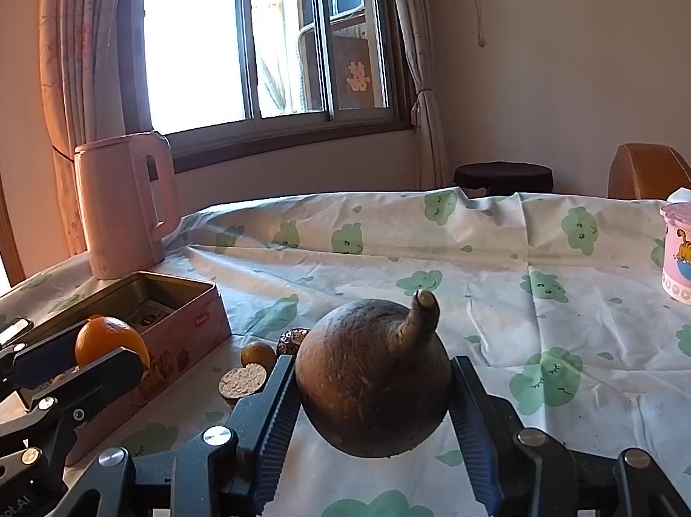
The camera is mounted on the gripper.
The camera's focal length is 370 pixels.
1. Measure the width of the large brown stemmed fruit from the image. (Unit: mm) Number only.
43
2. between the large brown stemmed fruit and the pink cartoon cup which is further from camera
pink cartoon cup
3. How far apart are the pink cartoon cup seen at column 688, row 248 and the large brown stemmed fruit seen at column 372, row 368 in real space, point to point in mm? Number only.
334
